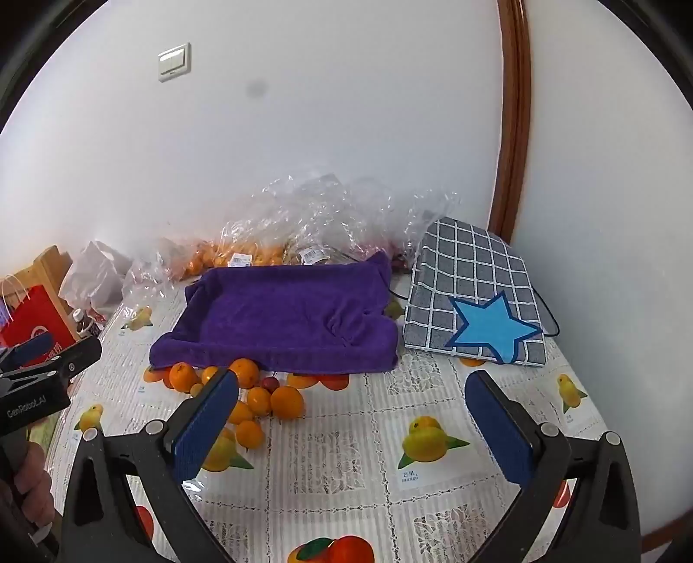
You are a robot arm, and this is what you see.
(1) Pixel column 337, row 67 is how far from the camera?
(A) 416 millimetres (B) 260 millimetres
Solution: A
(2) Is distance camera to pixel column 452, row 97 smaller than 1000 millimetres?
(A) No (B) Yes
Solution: B
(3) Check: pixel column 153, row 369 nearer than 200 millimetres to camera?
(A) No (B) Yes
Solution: A
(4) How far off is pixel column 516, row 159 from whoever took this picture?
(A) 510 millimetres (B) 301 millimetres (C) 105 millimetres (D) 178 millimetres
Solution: A
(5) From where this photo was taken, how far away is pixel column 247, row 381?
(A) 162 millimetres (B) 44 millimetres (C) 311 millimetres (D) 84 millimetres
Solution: C
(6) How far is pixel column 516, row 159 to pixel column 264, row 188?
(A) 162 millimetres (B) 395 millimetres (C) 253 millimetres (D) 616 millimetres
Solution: D
